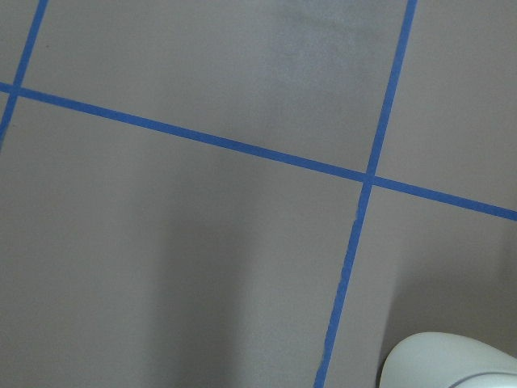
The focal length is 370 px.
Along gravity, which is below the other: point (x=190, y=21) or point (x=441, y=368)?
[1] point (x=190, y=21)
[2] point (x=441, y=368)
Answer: 1
